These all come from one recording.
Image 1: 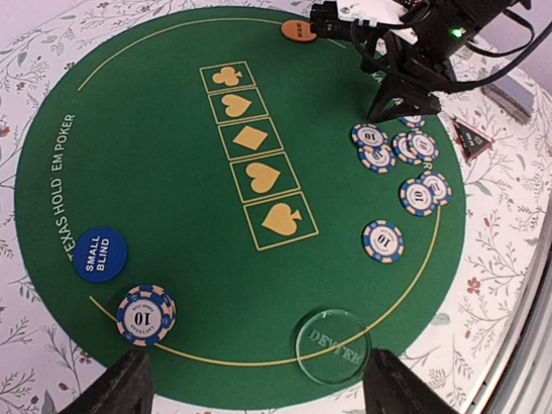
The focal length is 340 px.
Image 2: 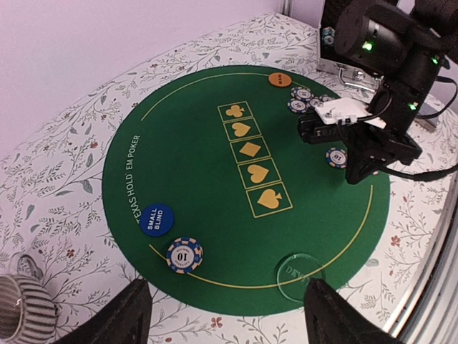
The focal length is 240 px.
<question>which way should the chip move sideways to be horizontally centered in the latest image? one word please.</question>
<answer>Left</answer>
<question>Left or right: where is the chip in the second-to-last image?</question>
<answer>Right</answer>
